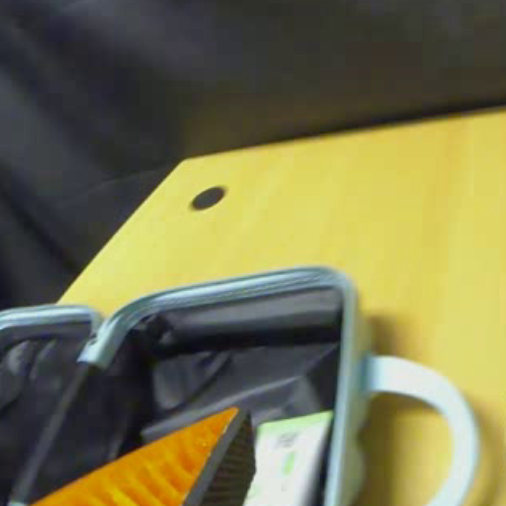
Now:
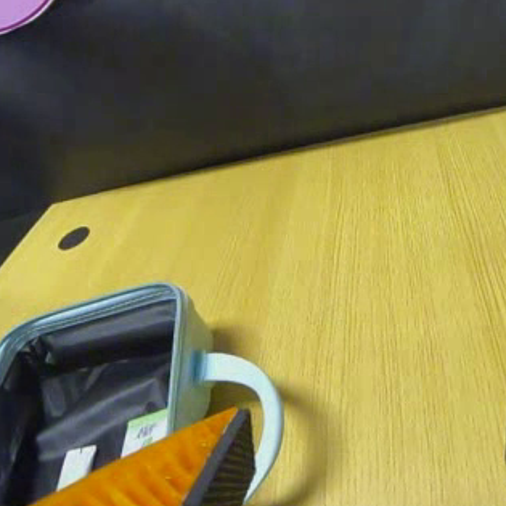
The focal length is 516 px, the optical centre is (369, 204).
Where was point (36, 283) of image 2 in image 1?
[161, 248]
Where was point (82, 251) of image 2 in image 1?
[217, 213]
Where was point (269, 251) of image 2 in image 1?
[442, 225]
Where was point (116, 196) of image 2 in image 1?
[259, 154]
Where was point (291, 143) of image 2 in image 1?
[462, 108]
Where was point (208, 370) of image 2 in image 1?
[377, 378]
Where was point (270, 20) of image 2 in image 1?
out of view
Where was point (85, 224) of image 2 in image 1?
[223, 183]
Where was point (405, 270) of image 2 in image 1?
out of view
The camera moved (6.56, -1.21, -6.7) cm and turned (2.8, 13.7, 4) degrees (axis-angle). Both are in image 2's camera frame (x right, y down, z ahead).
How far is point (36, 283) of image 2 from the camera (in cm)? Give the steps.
Same point in image 1: (161, 248)
Lens distortion: too large to triangulate
Depth ≈ 61.0 cm
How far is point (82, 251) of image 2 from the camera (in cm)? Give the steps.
Same point in image 1: (217, 213)
Lens distortion: too large to triangulate
Depth ≈ 65.0 cm
